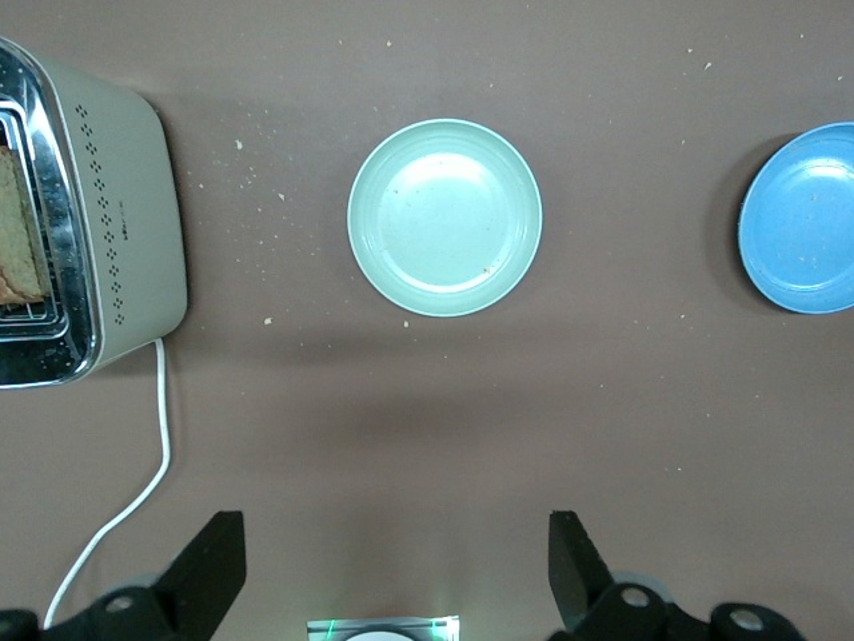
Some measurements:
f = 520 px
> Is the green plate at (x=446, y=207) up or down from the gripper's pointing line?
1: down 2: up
2: up
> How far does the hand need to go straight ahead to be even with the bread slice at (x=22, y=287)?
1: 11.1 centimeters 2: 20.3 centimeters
2: 20.3 centimeters
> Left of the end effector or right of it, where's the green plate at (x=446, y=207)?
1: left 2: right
2: right
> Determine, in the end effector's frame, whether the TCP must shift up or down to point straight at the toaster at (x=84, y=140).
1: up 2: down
1: up
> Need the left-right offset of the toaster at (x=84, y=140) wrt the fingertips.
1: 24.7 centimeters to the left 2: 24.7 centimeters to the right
1: 24.7 centimeters to the left
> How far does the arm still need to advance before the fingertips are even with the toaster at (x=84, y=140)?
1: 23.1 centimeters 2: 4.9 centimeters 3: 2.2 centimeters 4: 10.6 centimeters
1: 23.1 centimeters
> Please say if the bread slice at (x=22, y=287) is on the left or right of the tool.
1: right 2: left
2: left
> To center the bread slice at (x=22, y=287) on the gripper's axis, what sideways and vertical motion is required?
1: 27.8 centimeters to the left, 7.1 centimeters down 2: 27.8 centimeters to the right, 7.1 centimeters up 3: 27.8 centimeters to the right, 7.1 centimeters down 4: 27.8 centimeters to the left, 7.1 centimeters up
4: 27.8 centimeters to the left, 7.1 centimeters up
